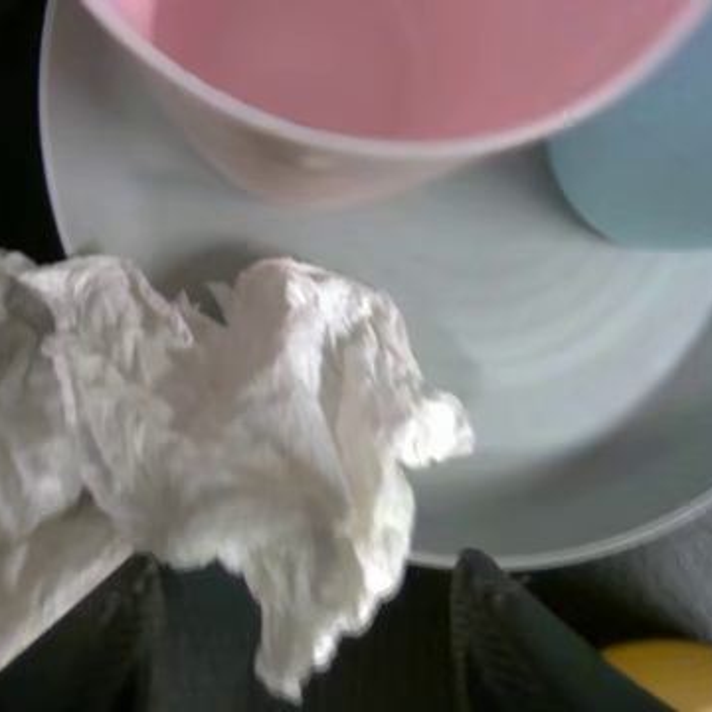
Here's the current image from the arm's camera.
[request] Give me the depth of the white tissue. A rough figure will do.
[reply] 11 cm
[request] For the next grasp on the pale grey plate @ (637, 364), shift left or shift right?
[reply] right
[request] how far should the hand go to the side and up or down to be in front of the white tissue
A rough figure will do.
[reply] 3 cm to the left; 2 cm up
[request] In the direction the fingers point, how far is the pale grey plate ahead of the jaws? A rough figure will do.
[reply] 7 cm
